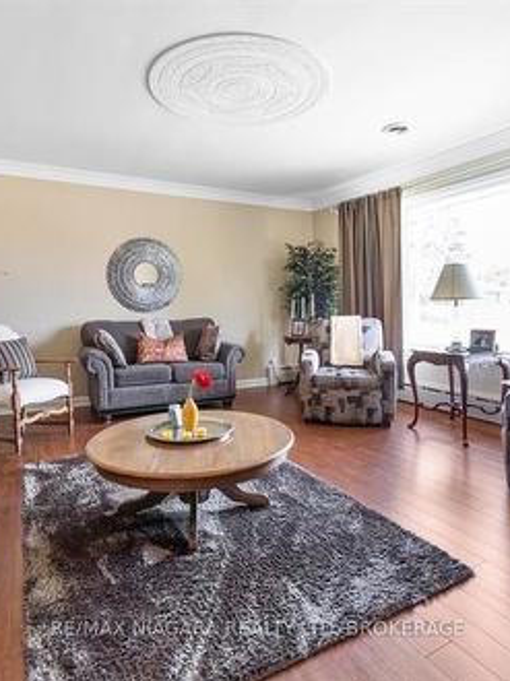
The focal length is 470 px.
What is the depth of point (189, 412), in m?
2.266
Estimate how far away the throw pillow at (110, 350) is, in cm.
436.3
